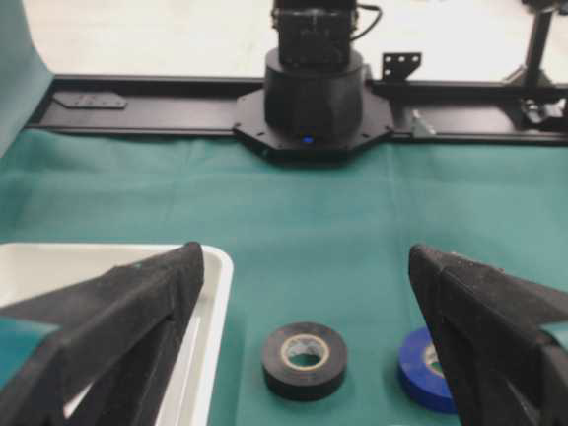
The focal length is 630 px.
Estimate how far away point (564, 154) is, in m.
0.797
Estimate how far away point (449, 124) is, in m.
0.862
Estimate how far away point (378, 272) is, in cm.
59.8
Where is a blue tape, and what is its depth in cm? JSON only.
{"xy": [424, 385], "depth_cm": 46.6}
